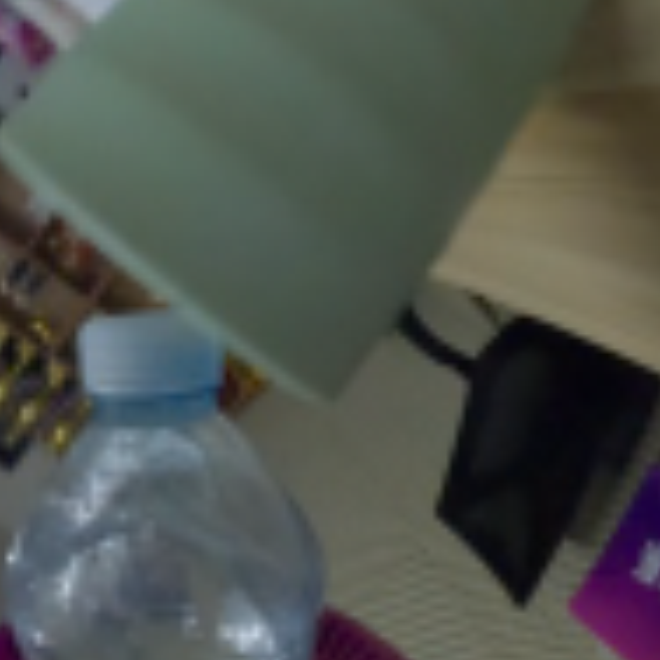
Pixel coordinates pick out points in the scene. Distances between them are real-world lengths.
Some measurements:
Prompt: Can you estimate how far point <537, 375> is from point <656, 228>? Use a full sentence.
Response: Measured in 3D, the distance from point <656, 228> to point <537, 375> is 1.24 metres.

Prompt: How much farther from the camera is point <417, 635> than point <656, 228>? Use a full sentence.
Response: The front-to-back separation from point <656, 228> back to point <417, 635> is 1.40 metres.

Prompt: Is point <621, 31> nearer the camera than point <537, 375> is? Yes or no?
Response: Yes.

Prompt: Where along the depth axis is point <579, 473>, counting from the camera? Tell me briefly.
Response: The range from the camera to point <579, 473> is 1.14 metres.

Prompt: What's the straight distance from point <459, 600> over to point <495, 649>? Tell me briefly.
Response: The Euclidean distance from point <459, 600> to point <495, 649> measures 0.22 metres.

